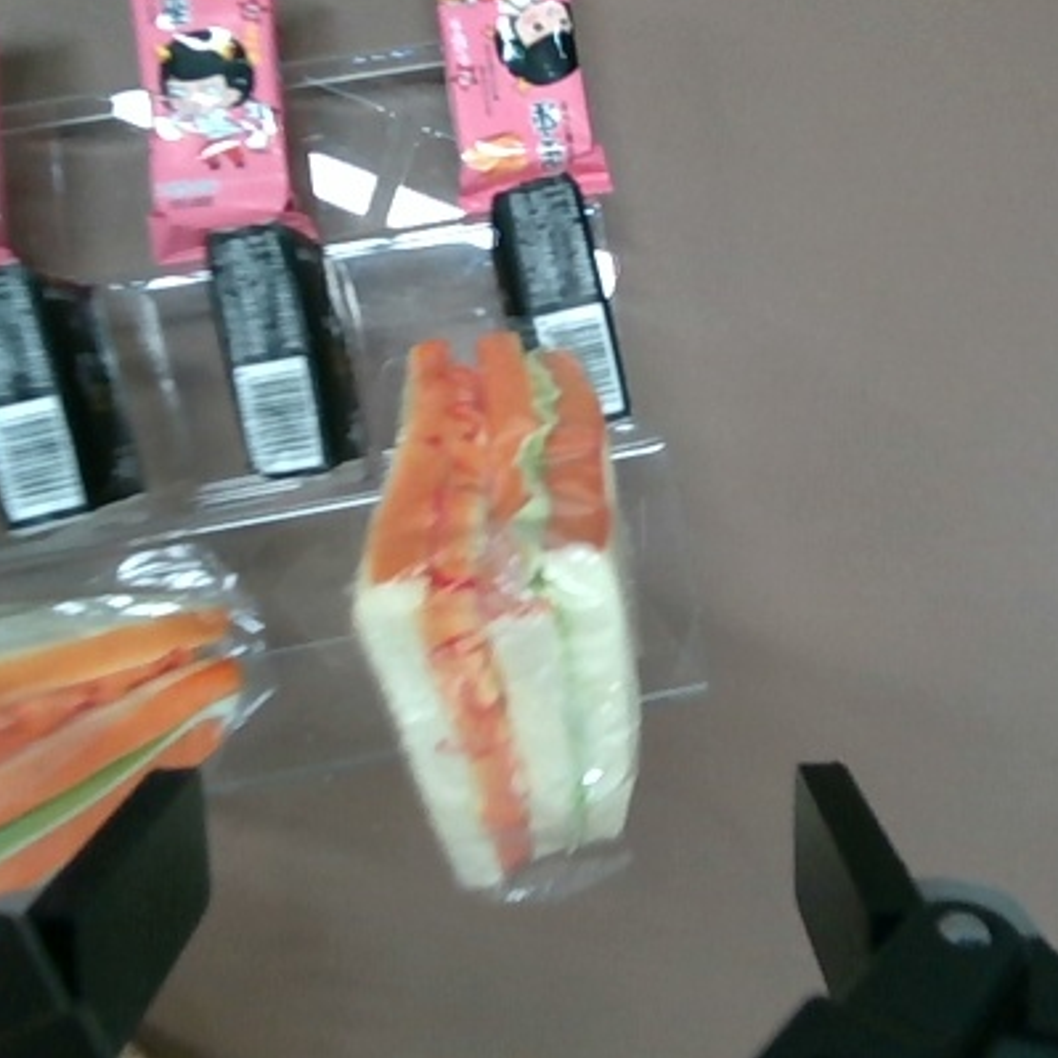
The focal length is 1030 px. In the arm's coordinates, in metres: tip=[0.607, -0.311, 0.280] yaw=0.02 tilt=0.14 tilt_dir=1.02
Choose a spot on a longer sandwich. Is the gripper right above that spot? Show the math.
Longer sandwich: pixel (494, 629)
Where the gripper would land: (508, 690)
Offset right in the picture ≈ -0.003 m
Offset up in the picture ≈ 0.015 m
Picture right, in the arm's axes = (cos(yaw), sin(yaw)) = (cos(0.02), sin(0.02)) = (1.000, 0.020)
Picture up, in the arm's axes = (-sin(yaw), cos(yaw)) = (-0.020, 1.000)
Move = offset right × picture right + offset up × picture up = -0.003 × (1.000, 0.020) + 0.015 × (-0.020, 1.000) = (-0.003, 0.015) m
Target = tip + move = (0.607, -0.311) + (-0.003, 0.015) = (0.604, -0.296) m
Length of the move = √((-0.003)² + 0.015²) = 0.015 m
Lined up (within 0.02 m)? 0.015 < 0.02, so yes
